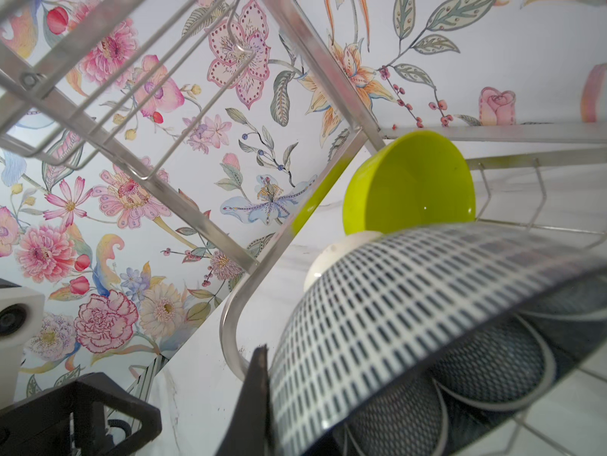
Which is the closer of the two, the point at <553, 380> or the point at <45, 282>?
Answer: The point at <553, 380>.
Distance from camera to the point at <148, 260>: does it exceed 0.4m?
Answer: Yep.
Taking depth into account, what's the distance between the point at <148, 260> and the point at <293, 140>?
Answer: 0.424m.
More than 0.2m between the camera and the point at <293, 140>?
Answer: Yep.
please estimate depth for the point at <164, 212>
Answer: 0.534m.
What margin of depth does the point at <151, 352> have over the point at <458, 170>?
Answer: 0.412m.
